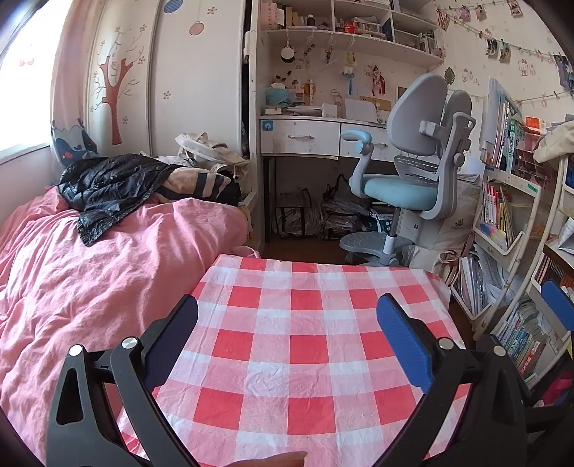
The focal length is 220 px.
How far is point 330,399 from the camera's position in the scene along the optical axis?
22.1cm

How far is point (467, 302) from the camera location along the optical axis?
69.2cm

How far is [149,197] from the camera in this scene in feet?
1.938

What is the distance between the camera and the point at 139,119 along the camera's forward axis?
977 millimetres

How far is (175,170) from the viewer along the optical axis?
2.269ft

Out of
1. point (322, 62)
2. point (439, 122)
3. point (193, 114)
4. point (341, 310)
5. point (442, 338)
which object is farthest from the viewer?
point (322, 62)

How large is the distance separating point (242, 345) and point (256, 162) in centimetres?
91.7

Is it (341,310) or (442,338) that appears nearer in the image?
(442,338)

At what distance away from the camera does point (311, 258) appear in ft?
4.376

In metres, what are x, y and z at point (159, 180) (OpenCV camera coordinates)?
(-0.421, -0.176, 0.636)

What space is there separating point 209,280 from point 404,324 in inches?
16.17

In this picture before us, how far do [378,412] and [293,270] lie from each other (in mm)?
333

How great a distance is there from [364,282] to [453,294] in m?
0.771

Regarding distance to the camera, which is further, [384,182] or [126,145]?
[126,145]

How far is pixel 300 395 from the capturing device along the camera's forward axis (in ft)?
0.747

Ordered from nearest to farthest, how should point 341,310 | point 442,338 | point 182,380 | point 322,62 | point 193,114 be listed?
point 442,338 → point 182,380 → point 341,310 → point 193,114 → point 322,62

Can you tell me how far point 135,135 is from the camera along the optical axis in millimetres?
1017

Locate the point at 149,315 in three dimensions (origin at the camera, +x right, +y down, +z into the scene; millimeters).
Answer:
(-228, 137, 301)

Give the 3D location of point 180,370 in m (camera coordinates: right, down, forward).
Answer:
(-0.148, 0.191, 0.242)

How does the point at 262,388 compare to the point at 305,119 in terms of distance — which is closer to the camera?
the point at 262,388

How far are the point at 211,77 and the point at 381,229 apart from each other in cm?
137.8

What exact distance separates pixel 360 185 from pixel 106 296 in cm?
82.4

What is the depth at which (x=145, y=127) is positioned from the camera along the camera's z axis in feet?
3.283
